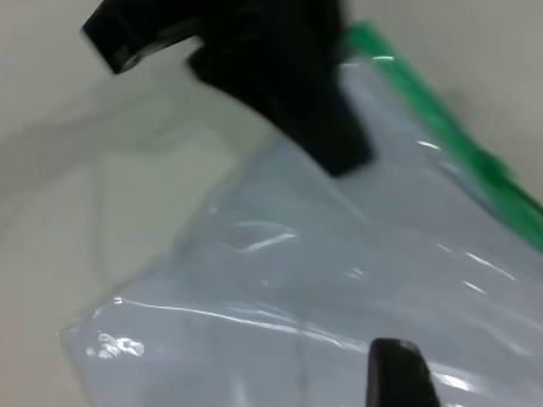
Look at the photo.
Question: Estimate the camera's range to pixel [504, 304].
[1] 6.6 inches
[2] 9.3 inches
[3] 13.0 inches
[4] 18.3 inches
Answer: [3] 13.0 inches

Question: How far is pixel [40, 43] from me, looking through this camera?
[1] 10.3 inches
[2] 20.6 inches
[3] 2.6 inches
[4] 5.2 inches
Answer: [2] 20.6 inches

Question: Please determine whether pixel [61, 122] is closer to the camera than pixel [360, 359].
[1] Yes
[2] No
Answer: [2] No

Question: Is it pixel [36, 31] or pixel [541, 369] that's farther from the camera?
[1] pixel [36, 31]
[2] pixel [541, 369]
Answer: [1] pixel [36, 31]

